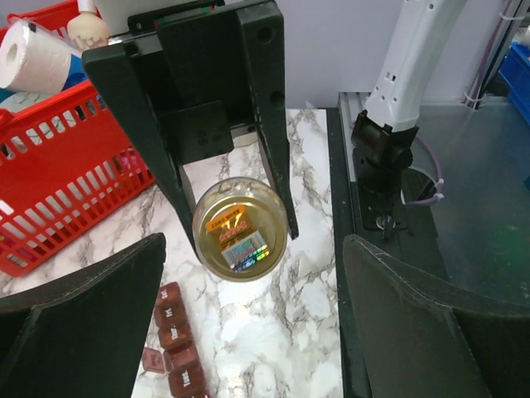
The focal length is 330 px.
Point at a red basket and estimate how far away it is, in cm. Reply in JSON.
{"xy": [70, 166], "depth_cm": 45.4}
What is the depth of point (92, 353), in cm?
8.8
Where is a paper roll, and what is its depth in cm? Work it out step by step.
Location: (36, 58)
Edges: (27, 91), (41, 29)
Apparent span = √((41 - 27)² + (91 - 29)²) = 64 px
Actual span ≈ 9.7 cm
Distance = focal length × actual span / apparent span = 330 × 9.7 / 64 = 50.0 cm
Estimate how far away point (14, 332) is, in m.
0.06
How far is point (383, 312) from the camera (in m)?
0.10
